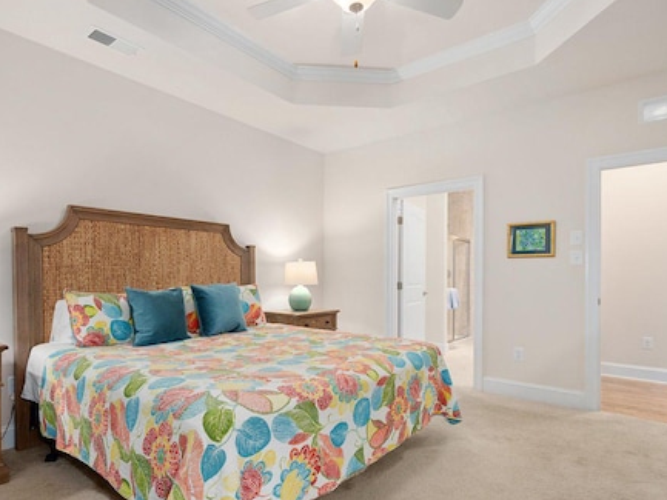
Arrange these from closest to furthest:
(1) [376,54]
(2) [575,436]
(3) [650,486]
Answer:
(3) [650,486]
(2) [575,436]
(1) [376,54]

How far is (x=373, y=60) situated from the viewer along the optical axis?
3791 mm

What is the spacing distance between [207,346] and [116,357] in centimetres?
56

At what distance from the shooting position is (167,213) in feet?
12.3

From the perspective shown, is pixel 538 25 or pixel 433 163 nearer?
pixel 538 25

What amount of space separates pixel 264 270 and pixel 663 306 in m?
4.33

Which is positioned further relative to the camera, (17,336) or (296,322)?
(296,322)

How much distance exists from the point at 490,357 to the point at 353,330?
1.69m

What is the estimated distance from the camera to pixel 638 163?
3.46m

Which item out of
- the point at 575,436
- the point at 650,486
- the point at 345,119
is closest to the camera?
the point at 650,486

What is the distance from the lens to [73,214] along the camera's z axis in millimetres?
3011

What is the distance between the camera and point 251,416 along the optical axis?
5.00ft

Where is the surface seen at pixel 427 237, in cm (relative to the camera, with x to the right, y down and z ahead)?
(132, -17, 602)

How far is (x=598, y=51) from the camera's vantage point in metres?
3.06

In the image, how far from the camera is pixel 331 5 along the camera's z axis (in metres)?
2.97

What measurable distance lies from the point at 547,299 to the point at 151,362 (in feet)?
10.9

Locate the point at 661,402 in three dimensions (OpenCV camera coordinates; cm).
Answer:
(295, 138, 386)

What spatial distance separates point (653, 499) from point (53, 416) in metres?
3.31

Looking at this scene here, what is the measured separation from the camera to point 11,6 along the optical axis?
2535 millimetres

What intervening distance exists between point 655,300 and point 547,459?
3.06 m

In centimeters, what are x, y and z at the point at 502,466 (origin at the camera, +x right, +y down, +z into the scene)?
(100, 130, 249)

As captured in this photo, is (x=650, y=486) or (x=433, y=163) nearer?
(x=650, y=486)

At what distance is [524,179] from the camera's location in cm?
400
